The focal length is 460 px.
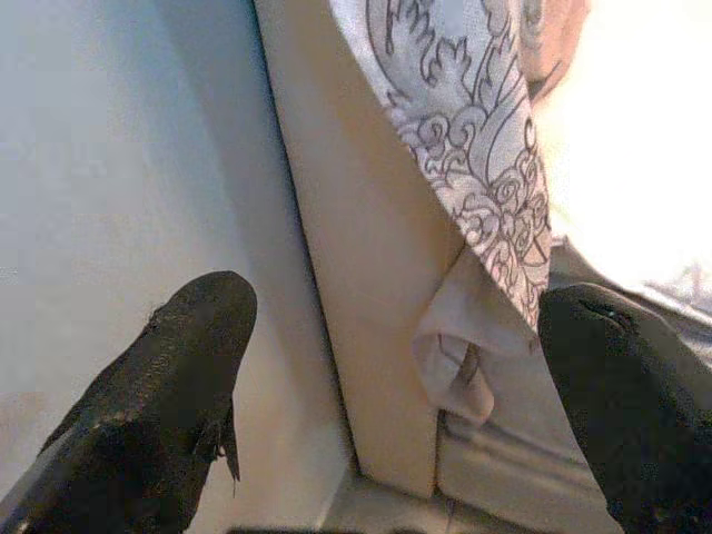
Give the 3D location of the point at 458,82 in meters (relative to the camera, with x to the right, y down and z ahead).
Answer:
(0.052, -0.098, 0.237)

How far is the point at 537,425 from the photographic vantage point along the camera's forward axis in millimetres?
535

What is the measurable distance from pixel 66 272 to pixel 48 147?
61 mm

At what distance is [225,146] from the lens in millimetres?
310

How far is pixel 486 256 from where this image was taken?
0.293m

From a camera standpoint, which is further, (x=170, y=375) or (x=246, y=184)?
(x=246, y=184)

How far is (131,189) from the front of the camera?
0.827 feet

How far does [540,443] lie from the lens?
55.6 cm

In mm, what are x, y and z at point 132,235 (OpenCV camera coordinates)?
(-128, -21, 260)

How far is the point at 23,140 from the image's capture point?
196 mm

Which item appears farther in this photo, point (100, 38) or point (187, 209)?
point (187, 209)

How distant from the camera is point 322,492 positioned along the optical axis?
677 millimetres

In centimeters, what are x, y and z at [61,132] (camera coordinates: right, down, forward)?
(-13.6, -6.4, 20.9)

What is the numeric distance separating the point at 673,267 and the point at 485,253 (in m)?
0.191

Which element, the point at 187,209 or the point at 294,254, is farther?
the point at 294,254

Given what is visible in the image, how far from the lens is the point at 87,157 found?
22.4 centimetres

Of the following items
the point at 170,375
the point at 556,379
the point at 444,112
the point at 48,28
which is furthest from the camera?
the point at 444,112

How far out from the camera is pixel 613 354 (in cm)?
7.6

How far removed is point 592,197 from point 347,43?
0.972 ft

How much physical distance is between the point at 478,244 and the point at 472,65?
0.342 ft

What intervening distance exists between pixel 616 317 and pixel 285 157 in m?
0.331

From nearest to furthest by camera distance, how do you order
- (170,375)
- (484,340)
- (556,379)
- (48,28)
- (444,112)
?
(170,375) < (556,379) < (48,28) < (444,112) < (484,340)

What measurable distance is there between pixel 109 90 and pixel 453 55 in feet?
0.563
